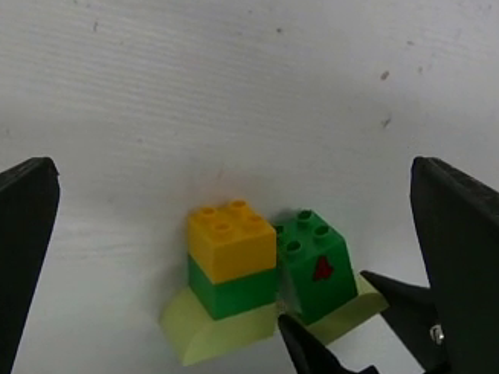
<question>One person says the dark green lego at pixel (312, 249) is left of the yellow brick at pixel (229, 238) in the camera view; another says right. Which word did the mistaken person use: right or left?</question>
<answer>Left.</answer>
<question>Suppose the picture is mirrored left-to-right. Is the yellow brick at pixel (229, 238) then to the right or left of the dark green lego at pixel (312, 249)?</question>
<answer>Right.</answer>
